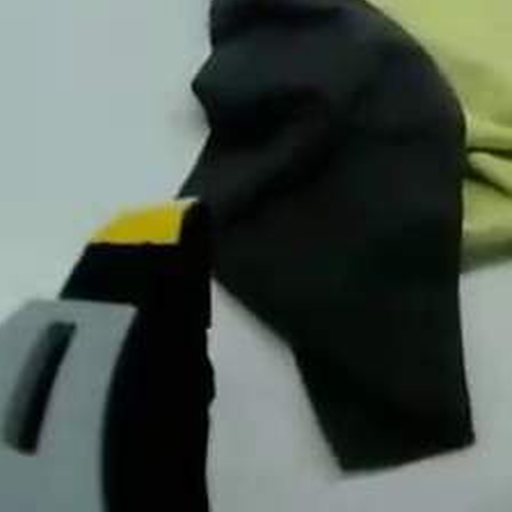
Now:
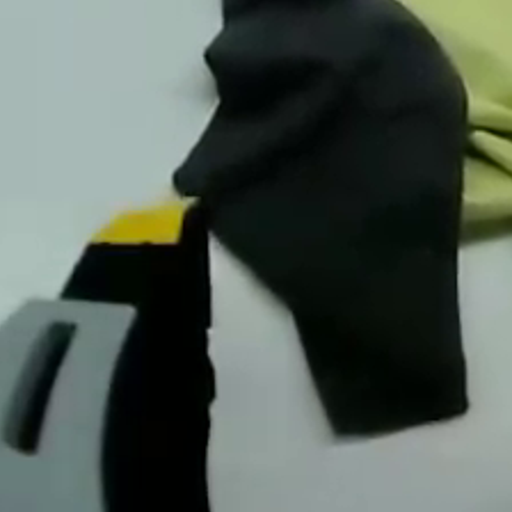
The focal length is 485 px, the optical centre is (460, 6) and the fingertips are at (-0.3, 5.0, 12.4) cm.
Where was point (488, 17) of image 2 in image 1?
[483, 28]
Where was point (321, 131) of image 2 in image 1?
[315, 160]
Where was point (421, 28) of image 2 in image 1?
[415, 46]
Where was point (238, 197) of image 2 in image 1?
[233, 231]
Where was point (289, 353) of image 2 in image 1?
[291, 390]
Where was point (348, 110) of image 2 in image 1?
[343, 137]
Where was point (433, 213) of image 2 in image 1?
[433, 241]
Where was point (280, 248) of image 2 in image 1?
[278, 283]
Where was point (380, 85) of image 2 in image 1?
[376, 110]
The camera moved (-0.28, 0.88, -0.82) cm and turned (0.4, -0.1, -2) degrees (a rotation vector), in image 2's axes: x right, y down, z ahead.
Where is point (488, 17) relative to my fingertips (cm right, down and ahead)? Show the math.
In image 1: (483, 28)
Lens distortion: small
With the camera's turn undone = (483, 28) rotated by (-0.4, 0.1, 2) degrees = (483, 32)
Parallax in y = 32 - 17 = 15 px
Pixels from centre = 32 - 6 = 26 px
Depth = (focal length * move down - pixels from centre * move ahead) / parallax = (485 * 0.88 - 26 * (-0.82)) / 15 = (426.8 - (-21.32)) / 15 = 448.12 / 15 = 29.9 cm
Right of the camera = (x - centre x) * depth / focal length = (488 - 460) * 29.9 / 485 = 1.7 cm
Down from the camera = (y - centre y) * depth / focal length = (17 - 6) * 29.9 / 485 = 0.7 cm
From the fingertips = (right, down, depth) - fingertips = (1.7, 0.7, 29.9) - (-0.3, 5.0, 12.4) = (2.0, -4.3, 17.5) cm
Between the fingers? no
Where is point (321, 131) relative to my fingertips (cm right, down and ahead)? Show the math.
In image 1: (315, 160)
Lens distortion: too large to triangulate
Depth: about 17.4 cm
Right of the camera: about -5.3 cm
Down from the camera: about 4.7 cm
From the fingertips = (right, down, depth) - fingertips = (-5.3, 4.7, 17.4) - (-0.3, 5.0, 12.4) = (-5.0, -0.3, 5.0) cm
Between the fingers? no
